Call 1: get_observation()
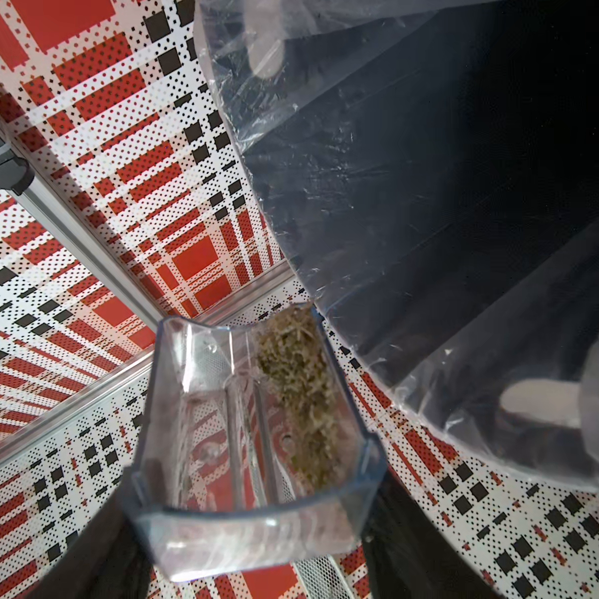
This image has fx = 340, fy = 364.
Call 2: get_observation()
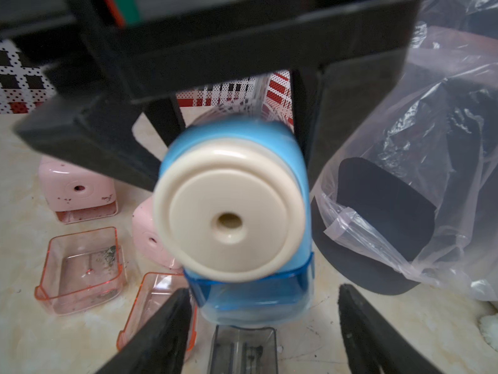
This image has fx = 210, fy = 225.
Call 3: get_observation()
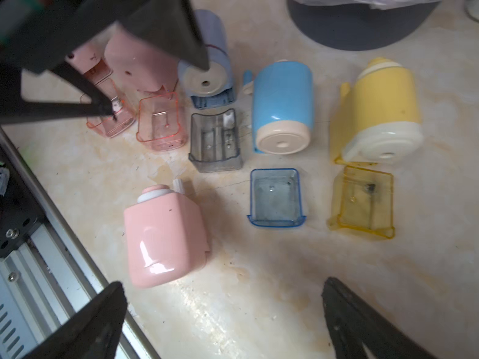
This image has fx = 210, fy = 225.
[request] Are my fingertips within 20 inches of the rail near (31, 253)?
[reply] yes
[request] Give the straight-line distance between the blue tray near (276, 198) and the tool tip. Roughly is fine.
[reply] About 6 inches from the blue tray near (276, 198).
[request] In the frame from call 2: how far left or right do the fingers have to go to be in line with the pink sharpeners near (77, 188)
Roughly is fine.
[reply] Roughly 7 inches left for the pink sharpeners near (77, 188).
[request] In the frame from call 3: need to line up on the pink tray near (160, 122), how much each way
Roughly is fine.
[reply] I'd say 4 inches left and 1 inch up.
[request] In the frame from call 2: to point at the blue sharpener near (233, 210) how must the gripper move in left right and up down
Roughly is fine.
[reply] Translate 0 inches left and 2 inches up.
